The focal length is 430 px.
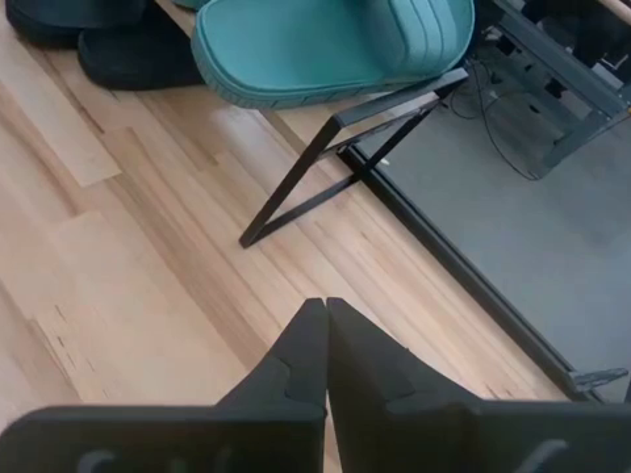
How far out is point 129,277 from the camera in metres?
0.346

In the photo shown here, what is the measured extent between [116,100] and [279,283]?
0.265m

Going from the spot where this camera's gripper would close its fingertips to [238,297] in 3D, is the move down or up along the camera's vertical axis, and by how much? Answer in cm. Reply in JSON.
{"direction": "down", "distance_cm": 3.6}

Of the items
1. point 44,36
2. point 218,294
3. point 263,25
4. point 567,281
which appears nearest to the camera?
point 263,25

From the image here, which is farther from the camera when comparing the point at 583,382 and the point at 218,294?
the point at 583,382

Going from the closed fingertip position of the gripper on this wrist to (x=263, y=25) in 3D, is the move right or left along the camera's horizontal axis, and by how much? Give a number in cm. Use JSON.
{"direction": "left", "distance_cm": 4.0}

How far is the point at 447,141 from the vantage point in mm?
2379

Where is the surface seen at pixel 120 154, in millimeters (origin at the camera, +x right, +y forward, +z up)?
(-193, 408, 81)

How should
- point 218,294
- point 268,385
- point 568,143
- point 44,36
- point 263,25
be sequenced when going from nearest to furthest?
point 268,385 < point 263,25 < point 218,294 < point 44,36 < point 568,143

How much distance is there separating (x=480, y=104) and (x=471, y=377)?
2684 millimetres

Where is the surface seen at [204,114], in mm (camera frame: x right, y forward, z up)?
(-130, 487, 142)

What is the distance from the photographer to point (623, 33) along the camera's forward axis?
6.911ft

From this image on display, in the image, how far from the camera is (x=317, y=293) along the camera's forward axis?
0.419 m

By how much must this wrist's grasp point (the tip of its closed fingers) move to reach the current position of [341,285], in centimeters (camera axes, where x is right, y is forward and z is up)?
(2.2, 32.7, -3.2)

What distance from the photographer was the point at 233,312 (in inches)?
14.55

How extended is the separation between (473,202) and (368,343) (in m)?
2.226

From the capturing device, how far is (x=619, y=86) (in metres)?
2.287

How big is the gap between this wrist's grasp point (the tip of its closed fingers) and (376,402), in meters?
0.047

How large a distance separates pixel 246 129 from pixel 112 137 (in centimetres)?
15.4

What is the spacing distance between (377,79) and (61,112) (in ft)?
1.020

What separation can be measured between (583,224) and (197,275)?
267.0 cm

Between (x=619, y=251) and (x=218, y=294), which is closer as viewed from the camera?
(x=218, y=294)

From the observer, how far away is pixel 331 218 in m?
0.484

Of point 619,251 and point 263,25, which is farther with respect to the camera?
point 619,251

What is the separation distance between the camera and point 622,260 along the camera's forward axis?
2.456 metres

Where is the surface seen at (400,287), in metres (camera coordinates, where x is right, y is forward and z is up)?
(0.091, 0.470, -0.055)

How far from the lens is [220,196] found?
43.2 centimetres
